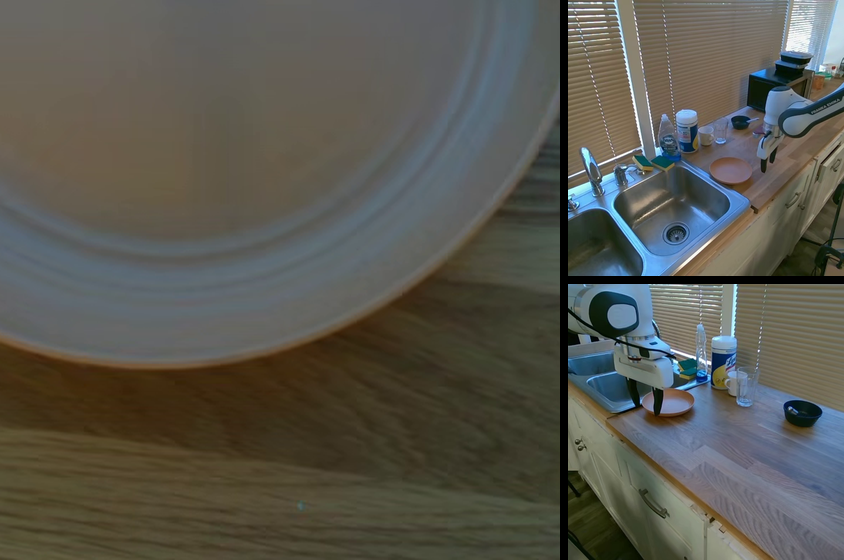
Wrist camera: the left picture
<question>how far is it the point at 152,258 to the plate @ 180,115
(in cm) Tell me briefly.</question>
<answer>roughly 4.4 centimetres</answer>
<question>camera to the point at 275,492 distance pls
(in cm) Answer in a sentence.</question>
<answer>I'd estimate 25.1 centimetres.</answer>
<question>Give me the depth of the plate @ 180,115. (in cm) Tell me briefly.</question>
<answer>25.6 centimetres or so.</answer>
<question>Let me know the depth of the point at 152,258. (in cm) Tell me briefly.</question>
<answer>About 25.2 centimetres.</answer>
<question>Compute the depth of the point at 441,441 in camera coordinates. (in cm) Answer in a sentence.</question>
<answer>It's about 24.9 centimetres away.</answer>
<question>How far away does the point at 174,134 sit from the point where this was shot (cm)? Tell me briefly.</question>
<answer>25.6 centimetres, roughly.</answer>
